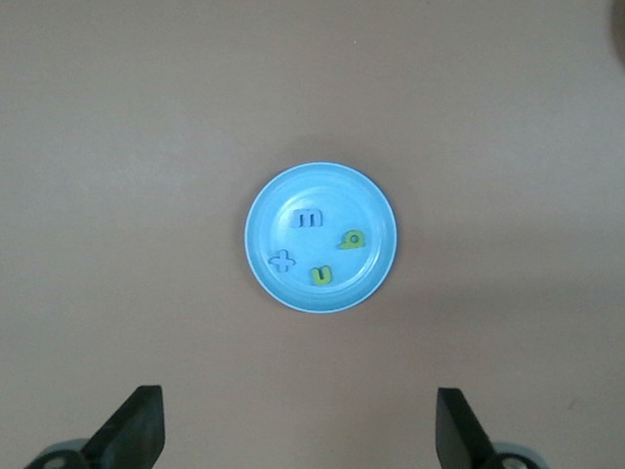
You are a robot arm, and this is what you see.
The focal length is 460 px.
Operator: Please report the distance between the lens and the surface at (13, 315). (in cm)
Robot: 63.8 centimeters
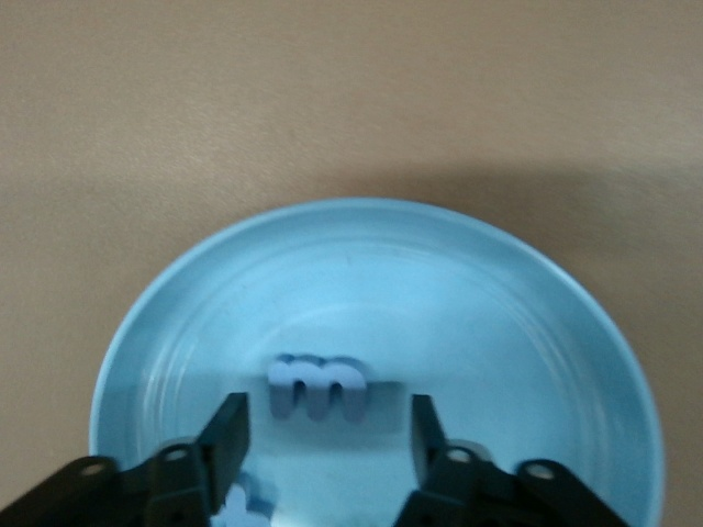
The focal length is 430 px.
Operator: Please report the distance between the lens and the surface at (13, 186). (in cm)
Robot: 16.8 centimeters
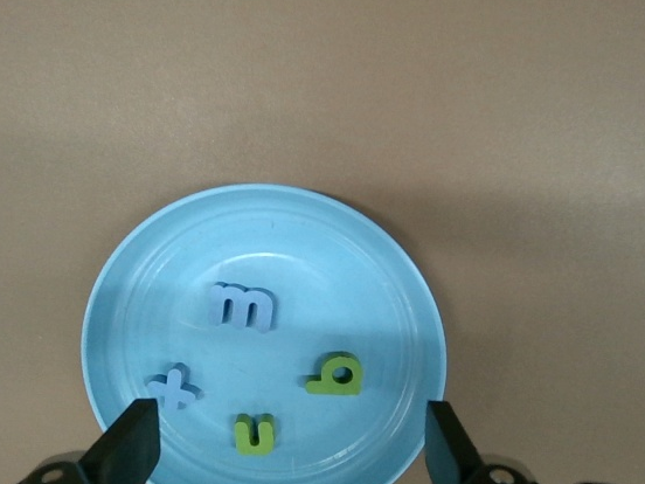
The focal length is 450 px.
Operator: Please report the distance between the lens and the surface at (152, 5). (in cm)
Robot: 24.2 centimeters
